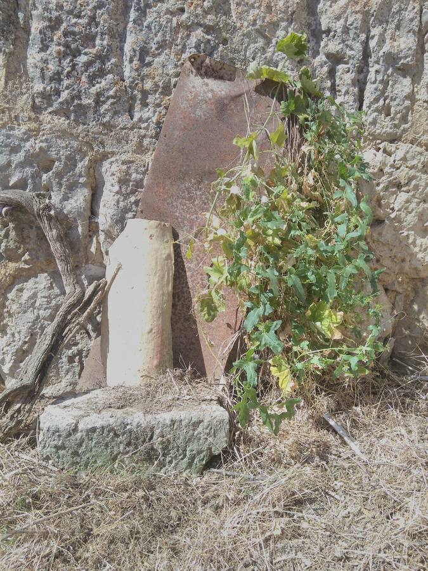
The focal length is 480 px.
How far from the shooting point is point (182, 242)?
194 centimetres

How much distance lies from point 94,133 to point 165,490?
4.68 ft

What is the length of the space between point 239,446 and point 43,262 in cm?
110

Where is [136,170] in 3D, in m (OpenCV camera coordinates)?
(-0.33, -0.49, 2.03)

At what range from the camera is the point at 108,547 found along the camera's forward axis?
1.32m

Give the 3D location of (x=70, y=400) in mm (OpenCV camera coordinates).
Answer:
(-515, 409, 1704)

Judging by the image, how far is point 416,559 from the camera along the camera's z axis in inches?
49.0

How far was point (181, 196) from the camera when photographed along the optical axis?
1928 millimetres

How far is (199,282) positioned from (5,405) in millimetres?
841

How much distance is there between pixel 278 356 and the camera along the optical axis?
1.65m

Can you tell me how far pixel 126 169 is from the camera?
2023mm

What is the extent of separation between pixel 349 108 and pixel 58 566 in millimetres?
1962

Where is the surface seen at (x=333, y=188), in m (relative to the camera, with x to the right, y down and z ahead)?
(0.46, -0.37, 1.83)

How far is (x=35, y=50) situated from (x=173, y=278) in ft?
3.60

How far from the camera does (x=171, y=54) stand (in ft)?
6.57

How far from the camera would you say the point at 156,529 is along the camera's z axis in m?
1.38

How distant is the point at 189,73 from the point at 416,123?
99 cm

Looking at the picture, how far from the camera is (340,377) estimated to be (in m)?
1.86
